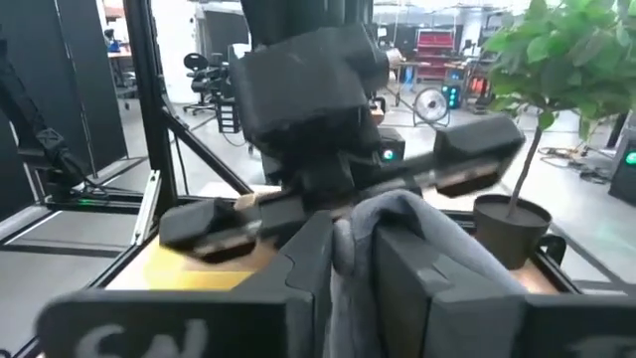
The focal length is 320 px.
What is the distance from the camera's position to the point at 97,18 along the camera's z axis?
287.6cm

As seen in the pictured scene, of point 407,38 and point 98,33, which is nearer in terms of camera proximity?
point 98,33

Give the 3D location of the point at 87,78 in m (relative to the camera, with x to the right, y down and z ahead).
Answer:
(-2.012, -0.871, 2.823)

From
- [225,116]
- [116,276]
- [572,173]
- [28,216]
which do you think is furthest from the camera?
[572,173]

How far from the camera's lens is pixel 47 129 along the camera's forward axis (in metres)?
0.669

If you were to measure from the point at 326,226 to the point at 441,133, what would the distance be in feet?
0.329

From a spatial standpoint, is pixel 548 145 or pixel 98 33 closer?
pixel 98 33

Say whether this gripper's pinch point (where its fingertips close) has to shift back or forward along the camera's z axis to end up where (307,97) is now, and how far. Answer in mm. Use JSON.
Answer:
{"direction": "forward", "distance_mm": 21}

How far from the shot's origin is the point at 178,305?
0.035 m

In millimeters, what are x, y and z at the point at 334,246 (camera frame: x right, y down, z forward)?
(5, 20, 94)

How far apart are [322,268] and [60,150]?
0.812 m

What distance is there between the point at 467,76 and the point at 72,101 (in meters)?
4.743

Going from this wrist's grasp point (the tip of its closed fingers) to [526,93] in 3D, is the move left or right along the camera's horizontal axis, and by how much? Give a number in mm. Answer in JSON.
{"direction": "right", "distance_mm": 273}

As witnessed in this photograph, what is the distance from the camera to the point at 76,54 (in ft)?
8.804

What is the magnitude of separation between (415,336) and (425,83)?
5.205 meters

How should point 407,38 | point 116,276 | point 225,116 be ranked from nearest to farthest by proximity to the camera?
point 116,276, point 225,116, point 407,38

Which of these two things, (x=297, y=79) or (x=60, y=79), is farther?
(x=60, y=79)

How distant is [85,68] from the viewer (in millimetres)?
2790

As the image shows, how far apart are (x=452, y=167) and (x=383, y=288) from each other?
0.324 feet

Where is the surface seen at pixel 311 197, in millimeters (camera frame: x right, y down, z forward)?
(-2, 10, 166)

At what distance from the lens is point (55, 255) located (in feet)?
6.537

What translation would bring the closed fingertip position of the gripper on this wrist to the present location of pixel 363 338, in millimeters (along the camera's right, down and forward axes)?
(3, 28, -17)

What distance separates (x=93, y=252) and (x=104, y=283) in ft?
6.249

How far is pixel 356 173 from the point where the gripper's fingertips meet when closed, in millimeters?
66

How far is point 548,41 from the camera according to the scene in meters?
0.381

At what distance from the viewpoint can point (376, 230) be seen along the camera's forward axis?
93mm

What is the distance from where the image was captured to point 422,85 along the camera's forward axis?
4.815 metres
